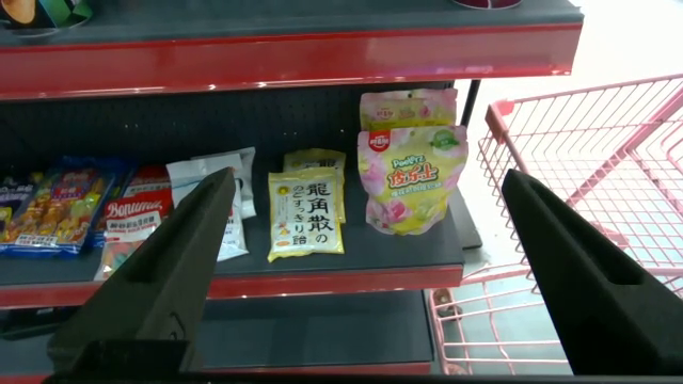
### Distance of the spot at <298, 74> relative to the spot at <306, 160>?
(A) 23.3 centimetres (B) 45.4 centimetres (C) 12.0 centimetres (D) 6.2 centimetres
(B)

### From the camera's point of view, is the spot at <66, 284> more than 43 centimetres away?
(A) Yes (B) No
(A)

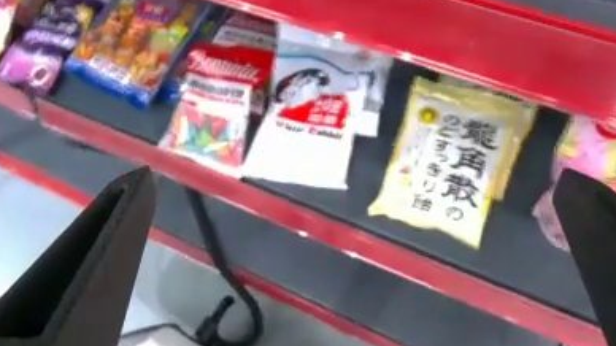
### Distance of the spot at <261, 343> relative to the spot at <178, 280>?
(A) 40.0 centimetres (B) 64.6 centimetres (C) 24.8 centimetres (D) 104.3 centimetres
(C)

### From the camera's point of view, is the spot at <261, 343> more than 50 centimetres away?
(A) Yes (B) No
(A)

